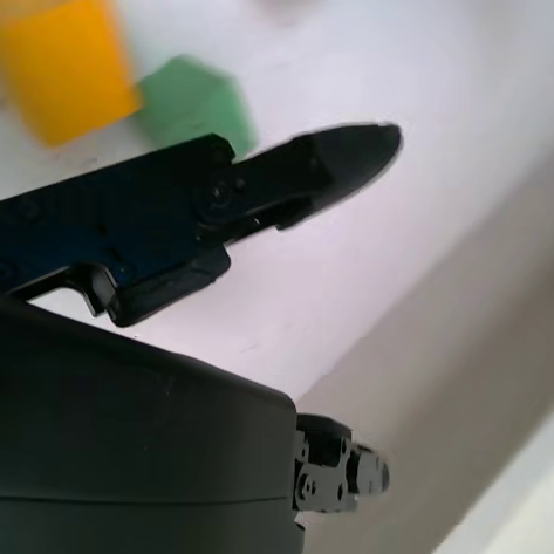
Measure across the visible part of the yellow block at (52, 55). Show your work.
Actual size ≈ 4.8 cm
Opposite edges: (2, 77), (117, 29)
Size in pixels = √((117 - 2)² + (77 - 29)²) = 125 px
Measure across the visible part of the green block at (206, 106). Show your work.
Actual size ≈ 5.7 cm
Opposite edges: (143, 97), (248, 112)
Size in pixels = √((248 - 143)² + (112 - 97)²) = 106 px
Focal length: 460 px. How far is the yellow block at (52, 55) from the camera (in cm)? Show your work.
Distance = focal length × actual size / size in pixels = 460 × 4.8 / 125 = 17.7 cm
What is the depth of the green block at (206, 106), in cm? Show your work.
Distance = focal length × actual size / size in pixels = 460 × 5.7 / 106 = 24.7 cm
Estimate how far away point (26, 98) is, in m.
0.18
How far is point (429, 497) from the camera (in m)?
0.67
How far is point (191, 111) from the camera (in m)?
0.23
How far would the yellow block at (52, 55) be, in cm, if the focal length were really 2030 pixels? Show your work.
Distance = focal length × actual size / size in pixels = 2030 × 4.8 / 125 = 78.0 cm
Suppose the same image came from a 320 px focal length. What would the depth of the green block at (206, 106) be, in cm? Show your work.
Distance = focal length × actual size / size in pixels = 320 × 5.7 / 106 = 17.2 cm
